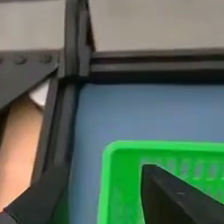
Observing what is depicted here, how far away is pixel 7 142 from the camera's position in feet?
0.88

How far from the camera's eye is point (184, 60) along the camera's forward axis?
0.30 meters

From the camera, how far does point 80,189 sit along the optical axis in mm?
244

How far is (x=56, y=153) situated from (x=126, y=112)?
6.5 centimetres

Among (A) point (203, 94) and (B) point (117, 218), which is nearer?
(B) point (117, 218)

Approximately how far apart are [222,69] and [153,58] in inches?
2.10

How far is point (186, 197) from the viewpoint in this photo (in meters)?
0.08

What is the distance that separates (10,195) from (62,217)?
6.55 inches

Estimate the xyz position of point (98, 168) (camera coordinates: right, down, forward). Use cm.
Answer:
(-1.0, 3.9, 25.2)

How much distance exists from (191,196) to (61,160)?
0.543 feet

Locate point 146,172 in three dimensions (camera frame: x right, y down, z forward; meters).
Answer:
(0.009, 0.016, 0.100)

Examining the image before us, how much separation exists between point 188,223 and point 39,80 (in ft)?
0.73

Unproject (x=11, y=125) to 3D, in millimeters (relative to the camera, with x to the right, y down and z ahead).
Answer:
(-78, 11, 277)

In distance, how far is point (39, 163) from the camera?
0.781 ft

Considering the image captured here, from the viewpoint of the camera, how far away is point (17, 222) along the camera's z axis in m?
0.07

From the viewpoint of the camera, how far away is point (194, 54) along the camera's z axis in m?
0.30

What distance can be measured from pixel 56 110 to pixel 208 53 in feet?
0.42

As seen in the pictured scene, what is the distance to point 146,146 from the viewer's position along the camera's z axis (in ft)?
0.65

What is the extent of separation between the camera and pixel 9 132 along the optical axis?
0.898 ft
